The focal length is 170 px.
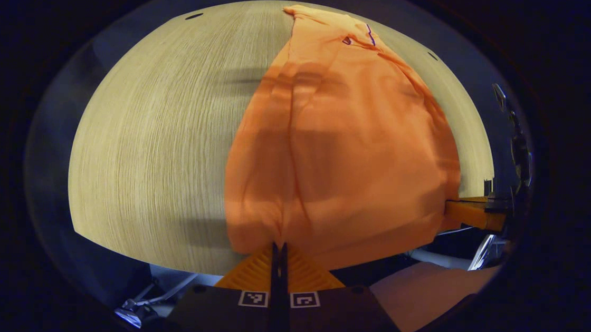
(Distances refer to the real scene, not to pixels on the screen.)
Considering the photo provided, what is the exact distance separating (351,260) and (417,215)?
0.10m

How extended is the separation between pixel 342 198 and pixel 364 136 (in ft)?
0.25

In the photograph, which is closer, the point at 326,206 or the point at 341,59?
the point at 326,206

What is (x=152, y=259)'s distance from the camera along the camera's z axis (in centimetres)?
11.2

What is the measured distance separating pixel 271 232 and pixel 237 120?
0.403ft

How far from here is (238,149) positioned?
0.482 feet

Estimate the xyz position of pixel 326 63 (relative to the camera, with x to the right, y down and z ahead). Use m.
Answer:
(0.044, -0.153, 0.181)

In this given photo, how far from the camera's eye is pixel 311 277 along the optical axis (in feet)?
0.27

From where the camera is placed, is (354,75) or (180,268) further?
(354,75)

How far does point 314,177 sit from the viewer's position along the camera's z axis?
147mm

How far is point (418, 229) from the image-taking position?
0.510 ft

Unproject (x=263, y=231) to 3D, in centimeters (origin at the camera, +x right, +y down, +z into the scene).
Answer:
(-2.6, 6.2, 13.1)

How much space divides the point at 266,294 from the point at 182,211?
0.12m

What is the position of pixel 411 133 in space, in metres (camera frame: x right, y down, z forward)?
(0.151, -0.051, 0.177)

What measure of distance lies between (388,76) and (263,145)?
8.89 inches

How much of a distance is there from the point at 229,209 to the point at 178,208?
0.186ft

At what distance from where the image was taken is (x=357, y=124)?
0.546 feet

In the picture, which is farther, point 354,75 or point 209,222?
point 354,75

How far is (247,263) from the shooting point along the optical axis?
9.5 cm

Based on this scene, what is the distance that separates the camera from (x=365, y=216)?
0.14 metres

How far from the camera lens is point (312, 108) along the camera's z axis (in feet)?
0.53
